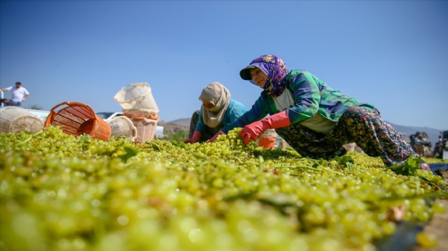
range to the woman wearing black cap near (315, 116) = 209 cm
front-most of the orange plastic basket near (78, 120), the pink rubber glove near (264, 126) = the pink rubber glove
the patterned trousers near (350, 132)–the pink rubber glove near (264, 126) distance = 59 cm
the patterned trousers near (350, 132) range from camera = 197 cm
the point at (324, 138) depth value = 218 cm
